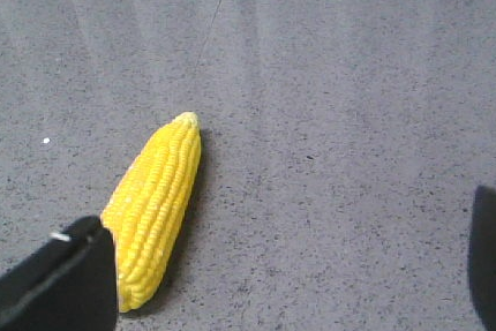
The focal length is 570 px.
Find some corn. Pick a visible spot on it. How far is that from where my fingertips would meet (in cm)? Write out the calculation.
Where the fingertips would meet: at (299, 253), depth ≈ 11.7 cm
Corn: at (143, 213), depth ≈ 35.9 cm
Forward = object depth − fingertip depth = 35.9 − 11.7 = 24.2 cm
Right of the fingertips ≈ -9.2 cm
Down from the fingertips ≈ 4.1 cm
Straight-line distance = √(forward² + right² + down²) = √(24.2² + (-9.2)² + 4.1²) = 26.2 cm
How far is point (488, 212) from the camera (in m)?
0.107
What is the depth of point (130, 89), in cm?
56.1
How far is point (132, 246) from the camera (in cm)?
33.9
